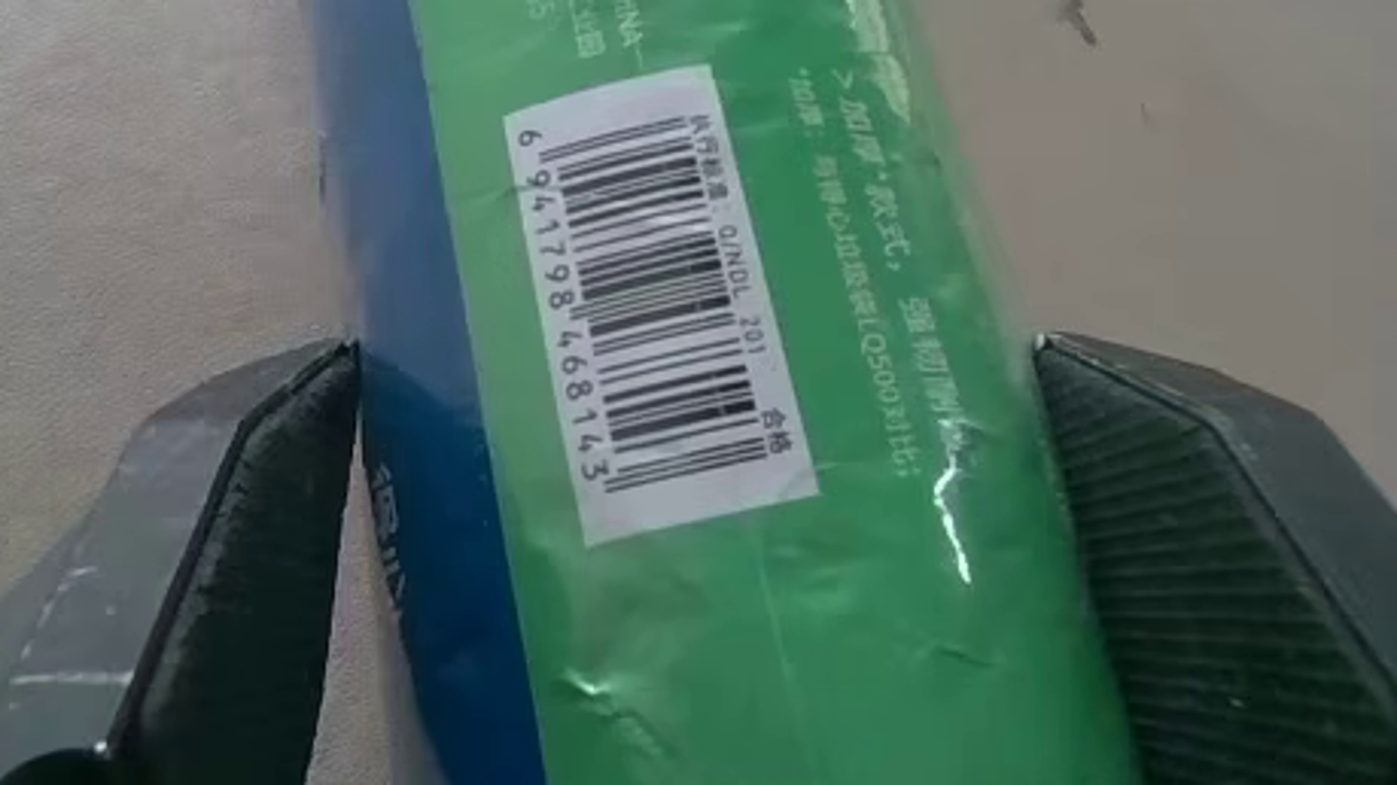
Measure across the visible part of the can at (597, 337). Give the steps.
Actual span ~ 4.7 cm
Opposite edges: (366, 367), (993, 286)
Apparent span = sqrt((993 - 366)**2 + (367 - 286)**2) = 632 px
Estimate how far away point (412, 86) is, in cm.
9.1
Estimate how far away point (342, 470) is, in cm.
9.2
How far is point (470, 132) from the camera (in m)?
0.09
